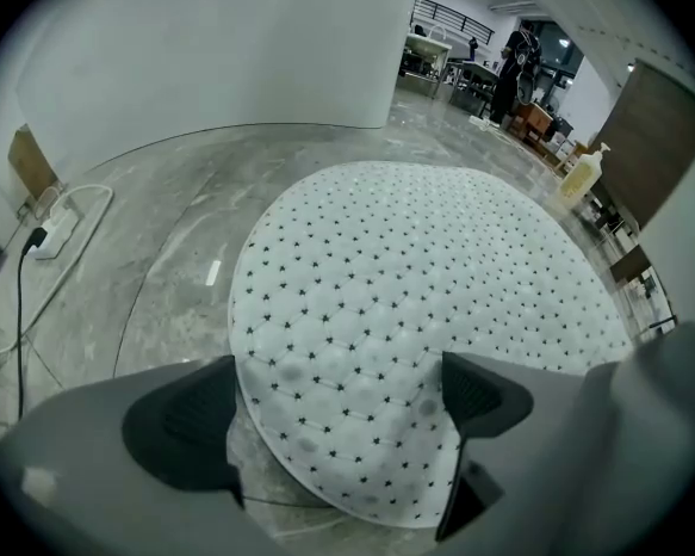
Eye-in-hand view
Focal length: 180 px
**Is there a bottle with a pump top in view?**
Yes, a pump bottle with yellowish contents is on the right side.

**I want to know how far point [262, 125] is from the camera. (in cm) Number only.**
28.3

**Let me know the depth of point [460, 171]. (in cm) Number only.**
25.6

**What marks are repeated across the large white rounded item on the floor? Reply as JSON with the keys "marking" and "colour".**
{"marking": "small spots", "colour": "black"}

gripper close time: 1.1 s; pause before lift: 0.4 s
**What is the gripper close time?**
1.1 s

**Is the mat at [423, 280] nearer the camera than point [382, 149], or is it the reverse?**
mat at [423, 280]

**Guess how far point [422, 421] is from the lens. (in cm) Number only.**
8.6

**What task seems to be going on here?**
The gripper seems to be handling or positioning a white padded piece lying on the floor.

